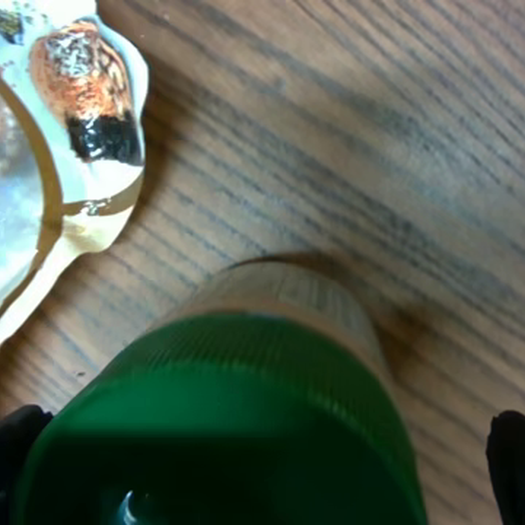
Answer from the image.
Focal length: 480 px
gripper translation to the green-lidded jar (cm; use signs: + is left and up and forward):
[+1, +2, -2]
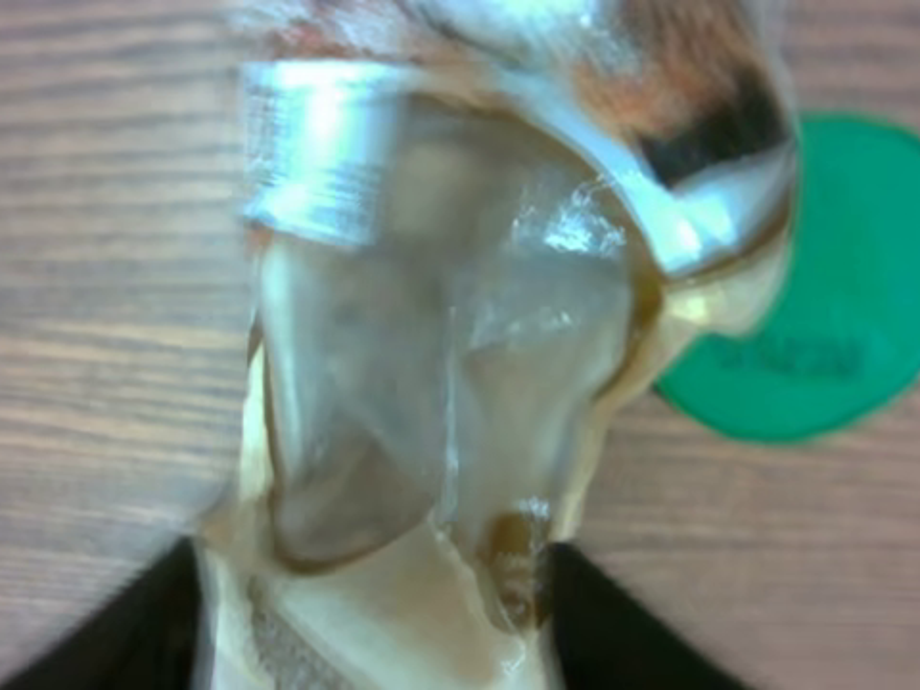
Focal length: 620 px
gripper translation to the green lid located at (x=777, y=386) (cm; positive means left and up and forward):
[-8, +1, +4]
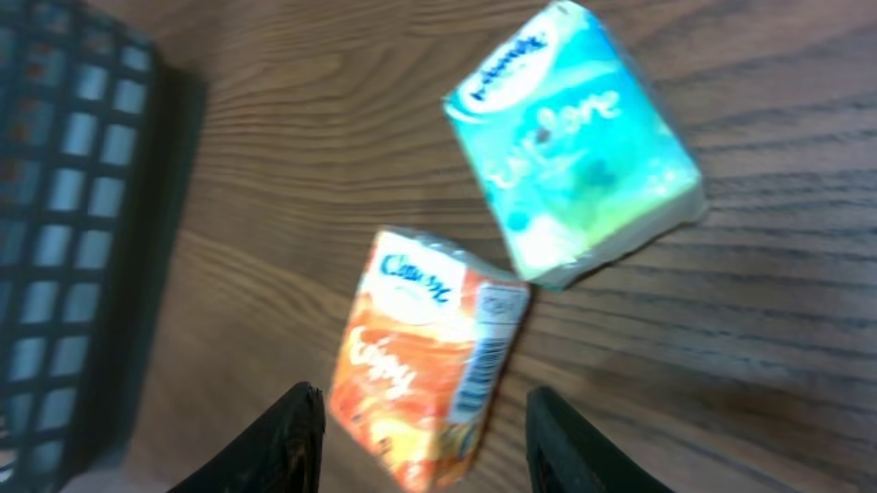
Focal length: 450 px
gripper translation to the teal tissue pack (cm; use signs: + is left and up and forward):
[-4, +4, +4]
